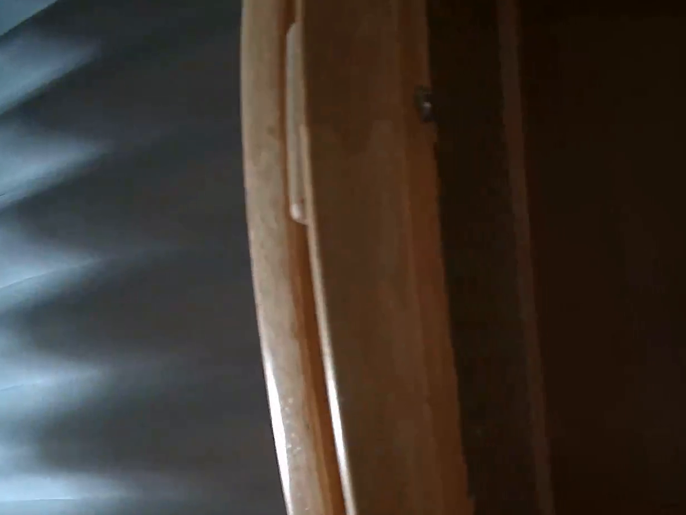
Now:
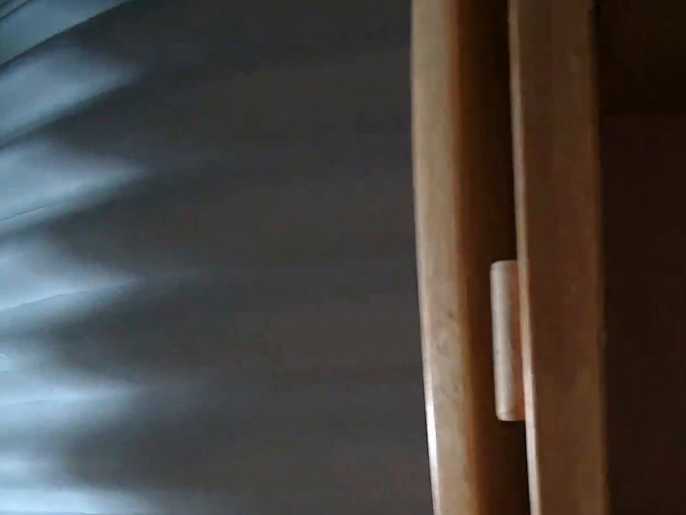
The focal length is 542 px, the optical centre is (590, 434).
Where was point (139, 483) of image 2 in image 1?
[115, 466]
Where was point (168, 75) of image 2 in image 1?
[130, 50]
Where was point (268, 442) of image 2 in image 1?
[239, 416]
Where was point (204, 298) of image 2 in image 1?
[169, 271]
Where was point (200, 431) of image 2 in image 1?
[172, 409]
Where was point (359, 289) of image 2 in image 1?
hidden
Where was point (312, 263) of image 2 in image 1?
hidden
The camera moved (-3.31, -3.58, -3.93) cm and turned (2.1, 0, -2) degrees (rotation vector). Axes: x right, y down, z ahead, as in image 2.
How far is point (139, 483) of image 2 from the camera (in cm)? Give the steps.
Same point in image 1: (115, 466)
Lens distortion: too large to triangulate
Depth by eye ~ 101.6 cm
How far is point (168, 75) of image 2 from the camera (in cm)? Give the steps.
Same point in image 1: (130, 50)
Lens distortion: too large to triangulate
Depth by eye ~ 88.5 cm
